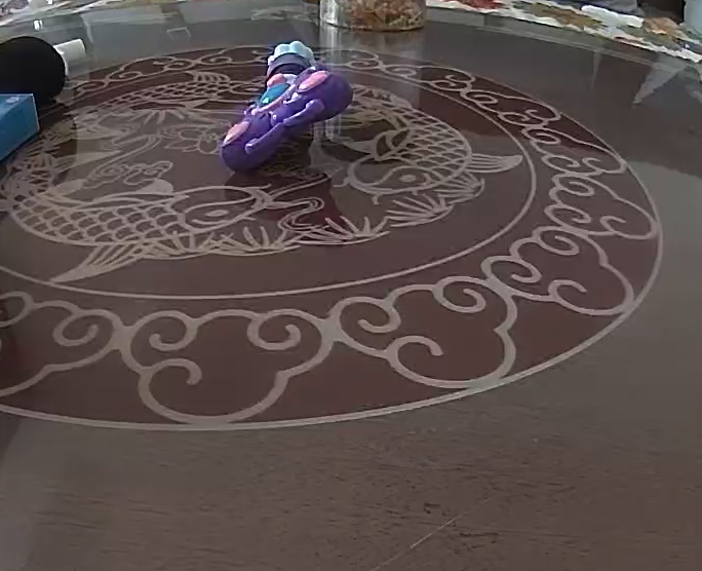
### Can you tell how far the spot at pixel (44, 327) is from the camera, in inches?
6.9

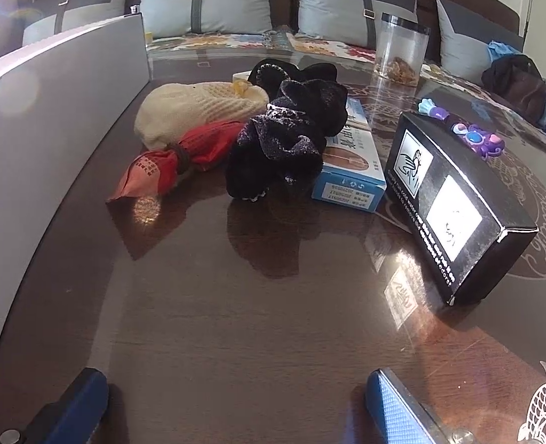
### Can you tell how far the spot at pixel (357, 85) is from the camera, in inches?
15.6

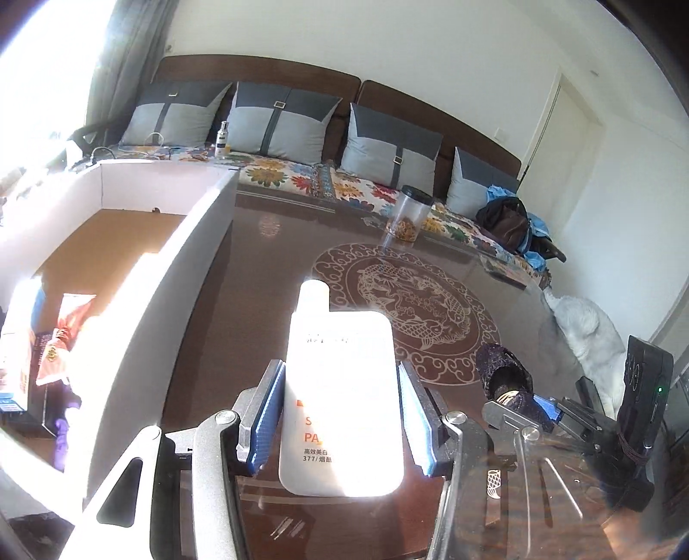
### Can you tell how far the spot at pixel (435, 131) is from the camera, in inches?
51.7

